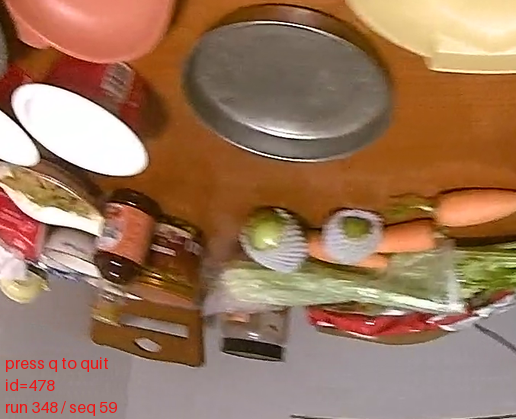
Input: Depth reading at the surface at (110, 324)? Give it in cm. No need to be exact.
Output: 148 centimetres
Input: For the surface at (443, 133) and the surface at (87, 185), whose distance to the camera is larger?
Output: The surface at (87, 185)
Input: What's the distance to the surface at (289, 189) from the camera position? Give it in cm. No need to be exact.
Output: 45 centimetres
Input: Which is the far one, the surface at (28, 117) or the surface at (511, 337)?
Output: The surface at (511, 337)
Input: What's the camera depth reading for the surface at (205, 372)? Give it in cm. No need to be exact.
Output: 158 centimetres
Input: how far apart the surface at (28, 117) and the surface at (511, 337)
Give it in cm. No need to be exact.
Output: 140 centimetres
